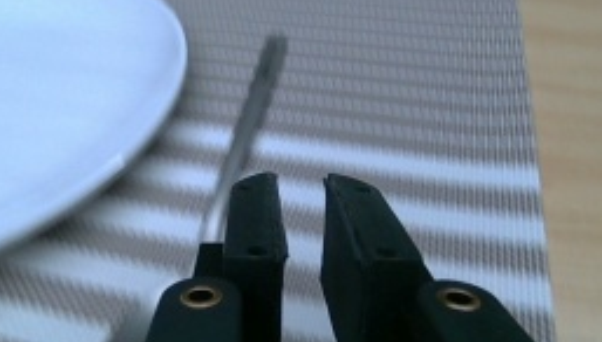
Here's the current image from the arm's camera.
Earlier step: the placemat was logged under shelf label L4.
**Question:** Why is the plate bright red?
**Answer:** It isn't red; it's white.

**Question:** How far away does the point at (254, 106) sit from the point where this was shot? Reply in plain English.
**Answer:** The z-distance from the camera to the point at (254, 106) is 21.1cm.

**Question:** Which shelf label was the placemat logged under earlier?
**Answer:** The placemat was logged under shelf label L4.

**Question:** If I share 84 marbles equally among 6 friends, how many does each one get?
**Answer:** Each friend gets 14 marbles.

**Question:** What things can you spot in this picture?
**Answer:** I can see part of a white plate, a metal utensil, a striped placemat, a wooden surface and the black gripper fingers.

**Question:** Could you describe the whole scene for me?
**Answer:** A gripper's two dark fingers reach over a table setting seen up close. A pale round plate sits on the left, with a slim metal utensil beside it on a woven striped mat. Light wood shows along the right side, and the picture is a little blurry.

